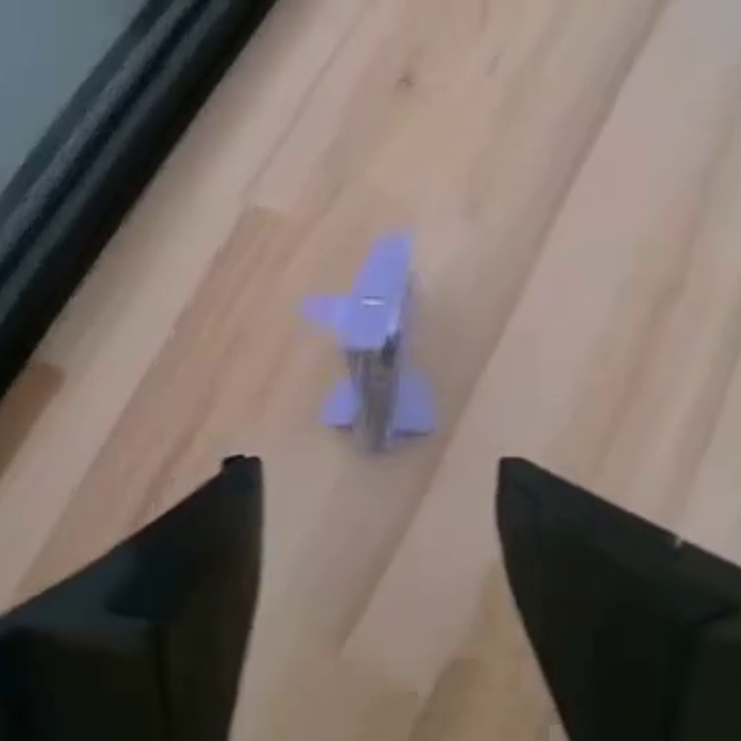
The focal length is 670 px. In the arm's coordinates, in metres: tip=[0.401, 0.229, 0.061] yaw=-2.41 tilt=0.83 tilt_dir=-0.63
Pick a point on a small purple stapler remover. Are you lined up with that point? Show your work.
Small purple stapler remover: at (381, 400)
Going straight down, the gripper lands at: (425, 565)
Error right in the image ≈ -0.007 m
Error up in the image ≈ 0.041 m
Image right, in the arm's axes = (cos(yaw), sin(yaw)) = (cos(-2.41), sin(-2.41)) = (-0.744, -0.668)
Image up, in the arm's axes = (-sin(yaw), cos(yaw)) = (0.668, -0.744)
Move = error right × image right + error up × image up = -0.007 × (-0.744, -0.668) + 0.041 × (0.668, -0.744) = (0.033, -0.026) m
Target = tip + move = (0.401, 0.229) + (0.033, -0.026) = (0.434, 0.203) m
Length of the move = √(0.033² + (-0.026)²) = 0.042 m
Lined up (within 0.02 m)? 0.042 ≥ 0.02, so no
